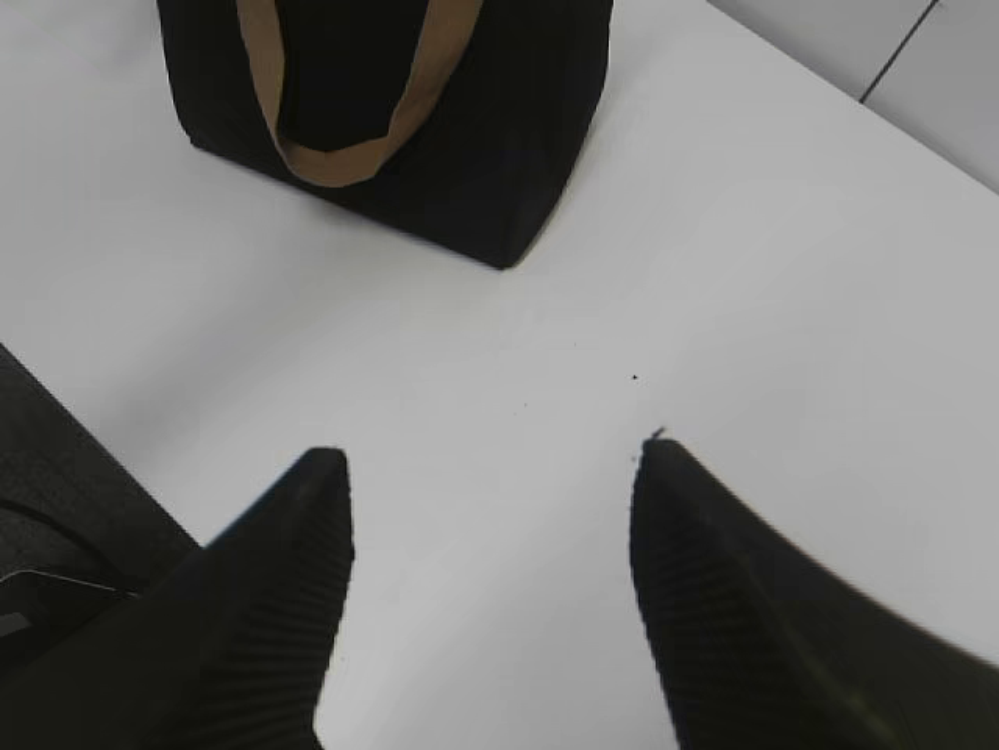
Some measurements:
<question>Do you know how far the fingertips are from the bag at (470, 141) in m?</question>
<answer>0.358m.</answer>
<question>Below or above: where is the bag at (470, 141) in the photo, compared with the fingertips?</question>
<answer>Above.</answer>
